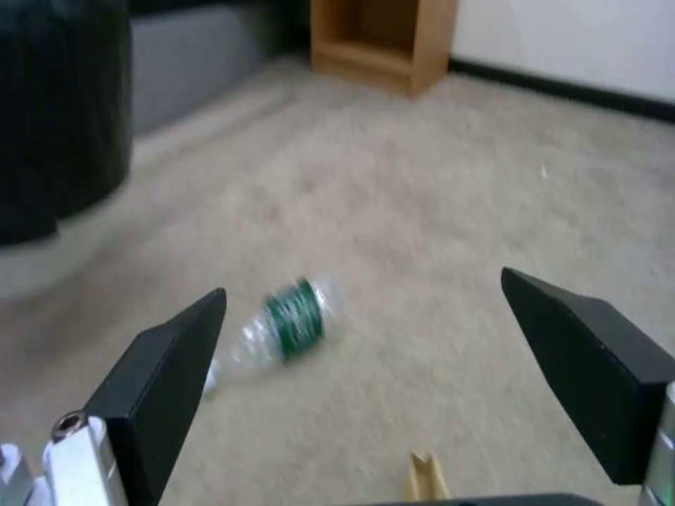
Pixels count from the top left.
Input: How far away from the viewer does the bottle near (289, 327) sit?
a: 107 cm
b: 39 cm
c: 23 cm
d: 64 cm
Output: b
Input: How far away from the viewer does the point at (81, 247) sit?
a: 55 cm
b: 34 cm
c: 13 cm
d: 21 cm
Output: a
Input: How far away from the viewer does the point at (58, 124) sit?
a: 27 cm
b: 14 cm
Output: a
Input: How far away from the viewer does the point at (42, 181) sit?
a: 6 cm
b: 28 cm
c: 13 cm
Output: b
